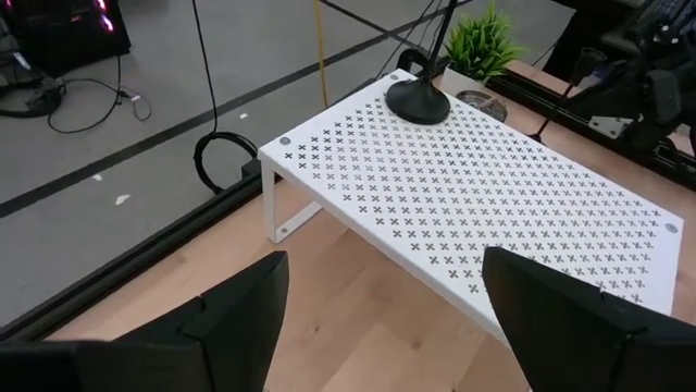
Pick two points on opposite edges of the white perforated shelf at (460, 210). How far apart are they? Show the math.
Physical size ~ 32.6 cm
Edges: (284, 133), (671, 303)
Size in pixels = sqrt((671 - 284)**2 + (303 - 133)**2) = 423 px
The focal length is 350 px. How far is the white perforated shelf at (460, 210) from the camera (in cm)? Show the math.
Distance from the camera = focal length * physical size / size in pixels = 350 * 32.6 / 423 = 27.0 cm
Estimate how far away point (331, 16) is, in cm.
282.4
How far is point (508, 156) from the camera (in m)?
0.340
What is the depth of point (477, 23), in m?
0.540
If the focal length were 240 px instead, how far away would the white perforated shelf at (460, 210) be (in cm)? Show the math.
Distance from the camera = focal length * physical size / size in pixels = 240 * 32.6 / 423 = 18.5 cm
